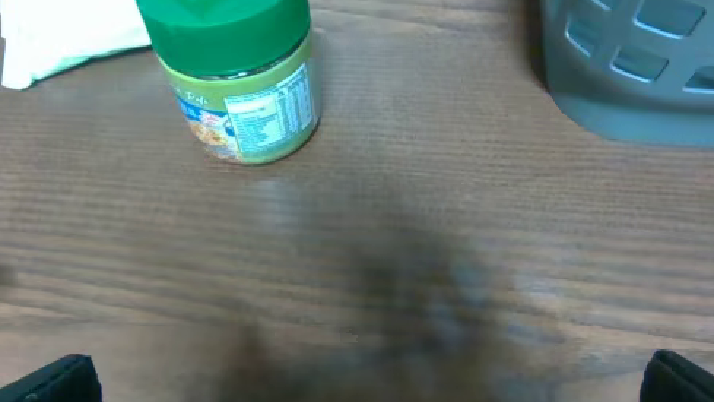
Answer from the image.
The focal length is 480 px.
Prompt: Compute the depth of the surface at (409, 196) in camera coordinates. Give it in centimetres. Leave out the unit.
Response: 22

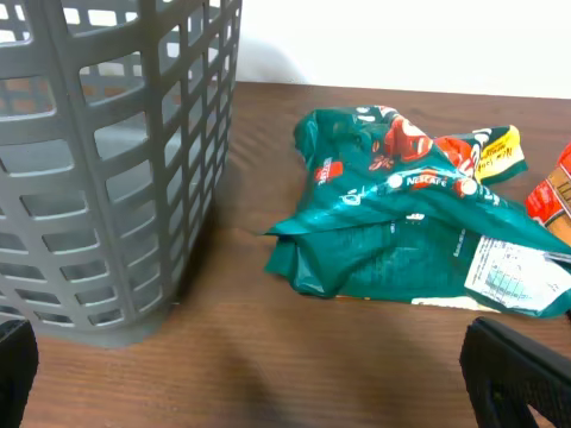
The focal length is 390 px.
Prompt: Compute the depth of the surface at (70, 48) in camera coordinates. Give it in centimetres. Leave out the unit.
Response: 11

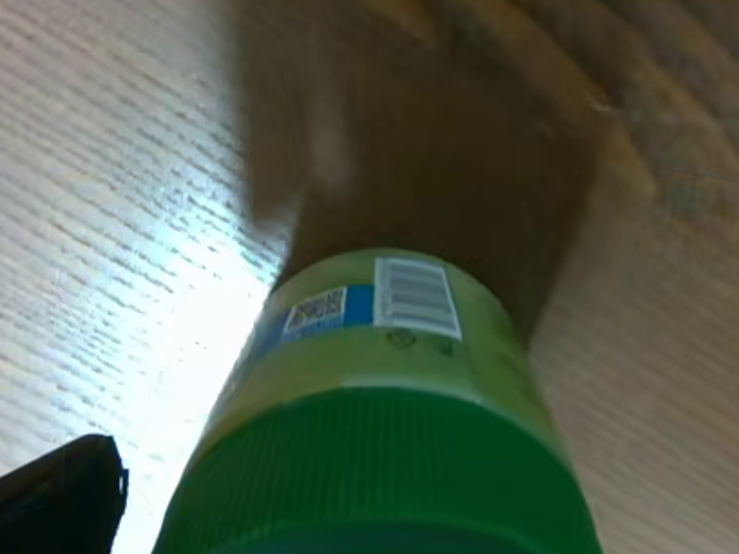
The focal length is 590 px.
Prompt: Compute the depth of the surface at (276, 218) in camera coordinates. Give it in centimetres. Leave out the unit.
Response: 14

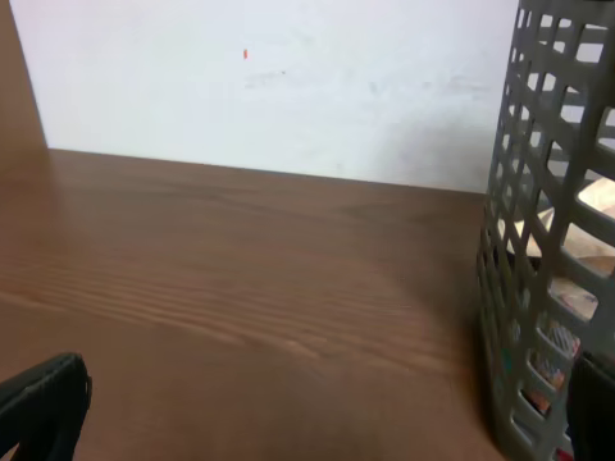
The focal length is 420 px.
Prompt: Compute the depth of the surface at (44, 174) in camera coordinates. Give it in centimetres. Leave out the unit.
Response: 59

